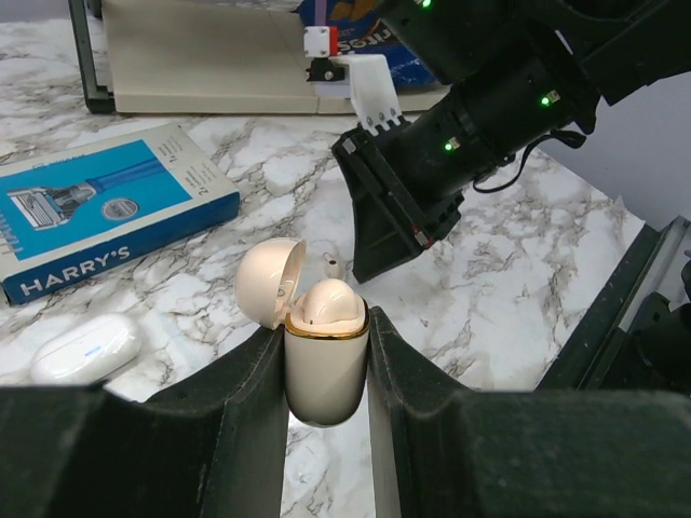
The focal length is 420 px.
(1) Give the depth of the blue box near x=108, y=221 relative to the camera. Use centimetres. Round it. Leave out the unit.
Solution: 33
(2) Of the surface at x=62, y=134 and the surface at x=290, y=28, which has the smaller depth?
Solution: surface at x=62, y=134
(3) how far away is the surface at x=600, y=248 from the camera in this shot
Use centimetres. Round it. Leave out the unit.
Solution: 53
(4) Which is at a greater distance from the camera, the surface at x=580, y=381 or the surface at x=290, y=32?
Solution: surface at x=290, y=32
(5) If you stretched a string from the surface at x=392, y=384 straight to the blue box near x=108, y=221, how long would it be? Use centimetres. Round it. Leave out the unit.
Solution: 32
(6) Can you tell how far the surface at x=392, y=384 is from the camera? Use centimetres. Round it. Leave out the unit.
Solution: 8
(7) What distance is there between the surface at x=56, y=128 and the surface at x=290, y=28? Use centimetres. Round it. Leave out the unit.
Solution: 37
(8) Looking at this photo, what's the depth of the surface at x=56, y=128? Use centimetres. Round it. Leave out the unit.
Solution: 42
